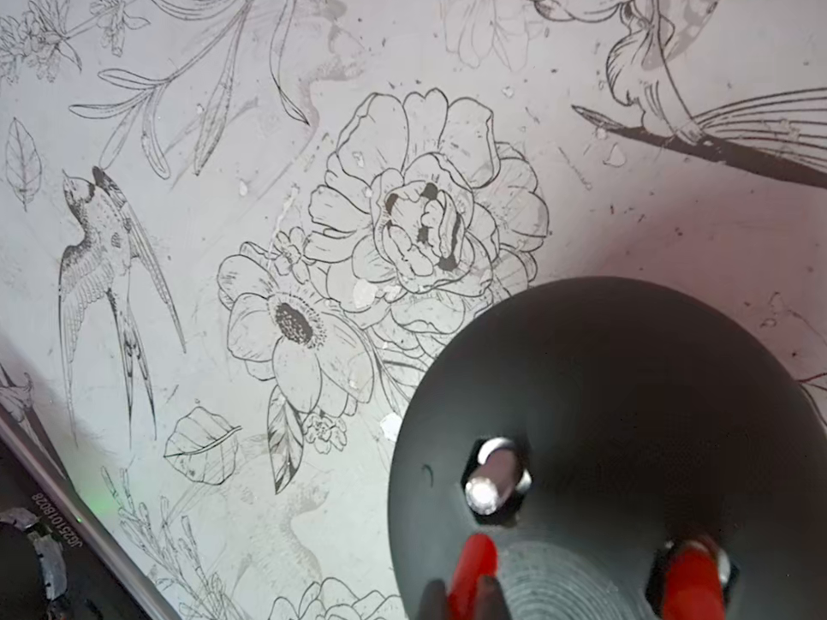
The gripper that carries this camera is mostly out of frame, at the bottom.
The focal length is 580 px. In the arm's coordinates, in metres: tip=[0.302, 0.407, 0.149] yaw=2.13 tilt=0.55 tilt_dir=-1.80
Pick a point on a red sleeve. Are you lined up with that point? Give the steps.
Red sleeve: at (470, 569)
Spot straight below the gripper: (502, 551)
Offset right in the picture ≈ 0.001 m
Offset up in the picture ≈ 0.005 m, after correcting for the viewing angle (in raw pixels, the point is below the landing spot)
Picture right, in the arm's axes = (cos(yaw), sin(yaw)) = (cos(2.13), sin(2.13)) = (-0.531, 0.848)
Picture up, in the arm's axes = (-sin(yaw), cos(yaw)) = (-0.848, -0.531)
Move = offset right · picture right + offset up · picture up = 0.001 · (-0.531, 0.848) + 0.005 · (-0.848, -0.531) = (-0.005, -0.002) m
Target = tip + move = (0.302, 0.407) + (-0.005, -0.002) = (0.297, 0.405) m
Length of the move = √((-0.005)² + (-0.002)²) = 0.005 m
Lined up (within 0.02 m)? 0.005 < 0.02, so yes
